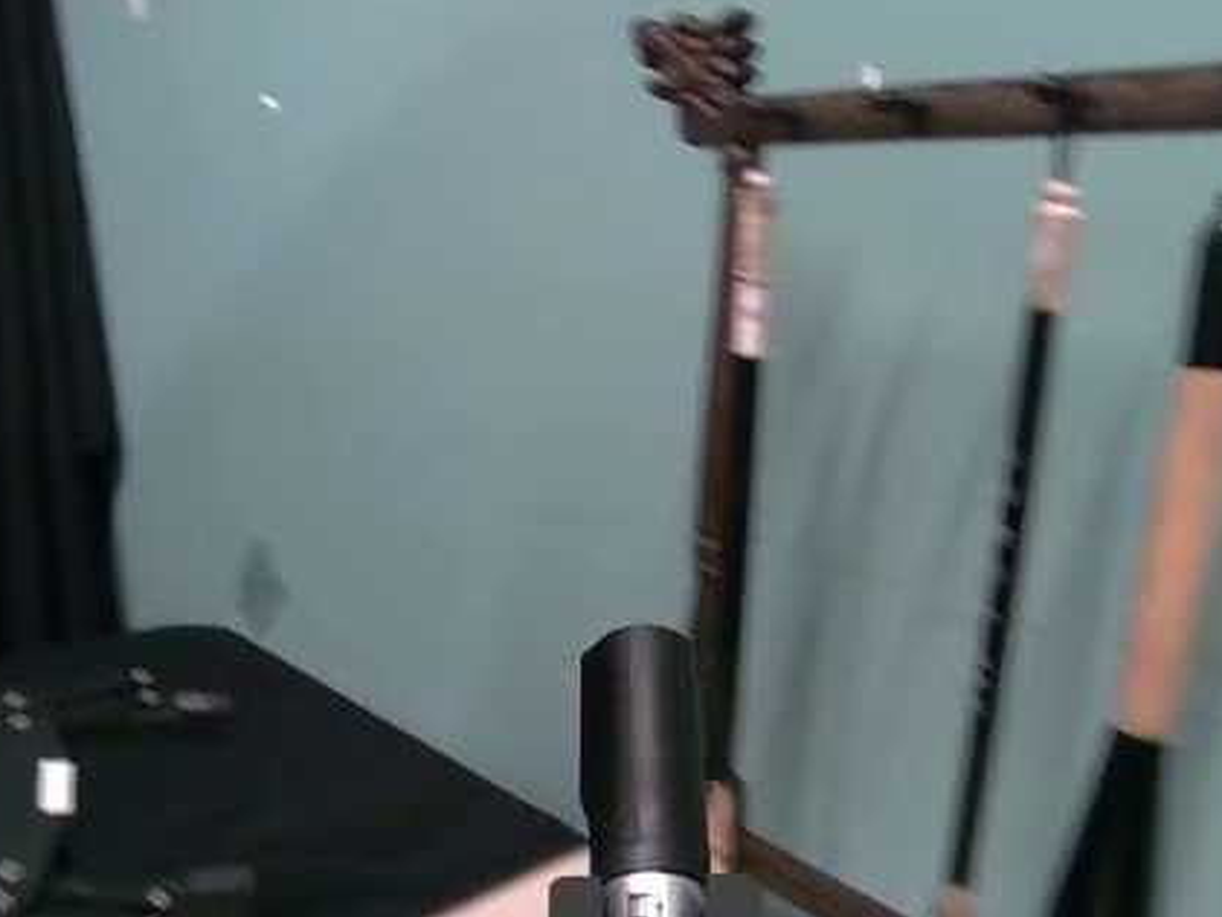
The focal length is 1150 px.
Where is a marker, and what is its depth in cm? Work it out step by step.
Location: (642, 854)
Edge pixels: (603, 887), (704, 882)
Apparent span = √((704 − 603)² + (887 − 882)²) = 101 px
Physical span ≈ 1.4 cm
Depth = focal length × physical span ÷ apparent span = 1150 × 1.4 ÷ 101 = 15.9 cm
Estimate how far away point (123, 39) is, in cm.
84.8
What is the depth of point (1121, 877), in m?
0.263
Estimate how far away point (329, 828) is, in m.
0.589
